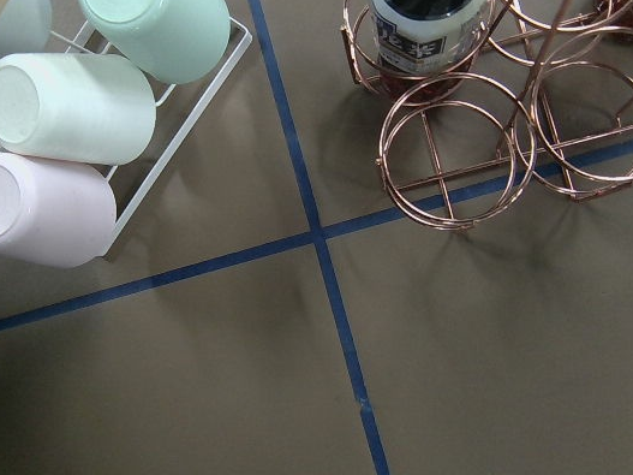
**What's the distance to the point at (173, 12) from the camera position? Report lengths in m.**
0.311

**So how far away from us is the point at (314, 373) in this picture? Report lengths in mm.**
442

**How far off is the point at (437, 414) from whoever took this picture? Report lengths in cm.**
42.7

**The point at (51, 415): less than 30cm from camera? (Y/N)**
N

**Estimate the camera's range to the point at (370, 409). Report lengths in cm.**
43.5

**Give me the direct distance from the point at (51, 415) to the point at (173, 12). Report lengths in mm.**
356

